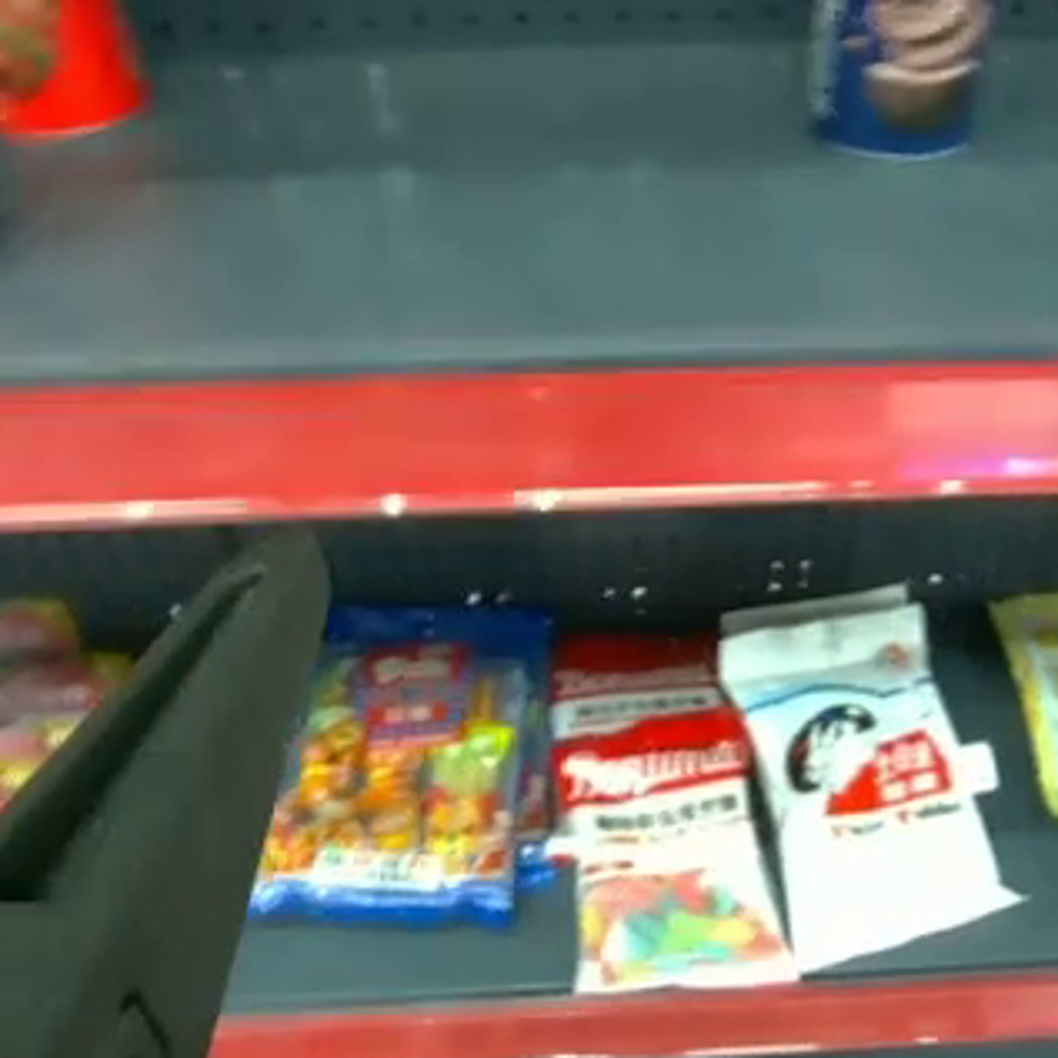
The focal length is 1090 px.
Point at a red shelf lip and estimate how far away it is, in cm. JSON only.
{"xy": [31, 455], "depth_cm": 31.8}
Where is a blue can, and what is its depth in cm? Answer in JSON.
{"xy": [879, 51], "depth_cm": 41.0}
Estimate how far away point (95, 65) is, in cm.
44.6
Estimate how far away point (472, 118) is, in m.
0.47
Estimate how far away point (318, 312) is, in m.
0.34
